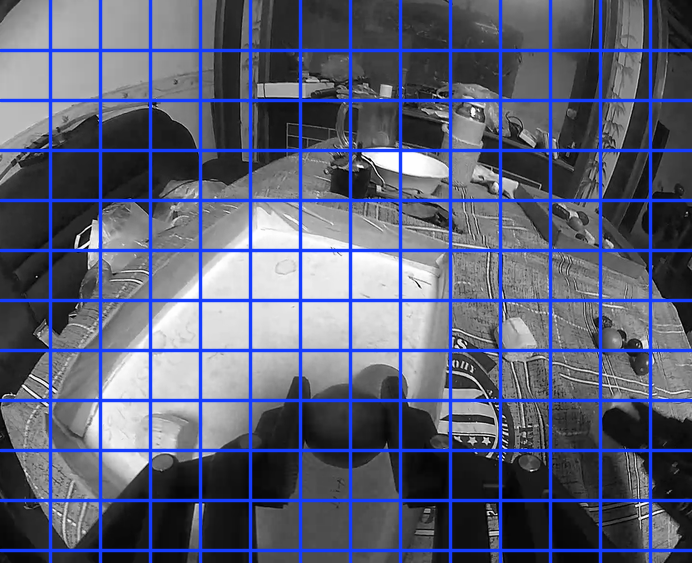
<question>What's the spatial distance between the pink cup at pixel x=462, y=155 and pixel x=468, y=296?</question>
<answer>Pixel x=468, y=296 lies at a distance from the pink cup at pixel x=462, y=155 of about 345 millimeters.</answer>
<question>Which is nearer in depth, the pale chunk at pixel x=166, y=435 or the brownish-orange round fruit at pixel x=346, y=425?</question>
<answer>Of the two, the pale chunk at pixel x=166, y=435 and the brownish-orange round fruit at pixel x=346, y=425, the one nearest the camera is the brownish-orange round fruit.</answer>
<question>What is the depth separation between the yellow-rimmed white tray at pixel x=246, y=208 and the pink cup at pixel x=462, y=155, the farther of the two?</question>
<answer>Subtracting the depth of the yellow-rimmed white tray at pixel x=246, y=208 from that of the pink cup at pixel x=462, y=155 gives 185 millimeters.</answer>
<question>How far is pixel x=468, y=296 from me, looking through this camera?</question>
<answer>From where the picture was taken, pixel x=468, y=296 is about 286 millimeters away.</answer>
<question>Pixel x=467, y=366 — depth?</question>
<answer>Seen from the camera, pixel x=467, y=366 lies at a depth of 220 millimeters.</answer>
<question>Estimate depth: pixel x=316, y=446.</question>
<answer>The estimated depth of pixel x=316, y=446 from the camera is 92 millimeters.</answer>
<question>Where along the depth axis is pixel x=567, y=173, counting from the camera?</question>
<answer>The photo places pixel x=567, y=173 at a depth of 769 millimeters.</answer>
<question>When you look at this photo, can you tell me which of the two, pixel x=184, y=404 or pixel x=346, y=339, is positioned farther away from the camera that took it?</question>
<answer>In this photo, of pixel x=184, y=404 and pixel x=346, y=339, the more distant one is pixel x=346, y=339.</answer>
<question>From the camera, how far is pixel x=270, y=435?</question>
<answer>From where the picture was taken, pixel x=270, y=435 is about 78 millimeters away.</answer>
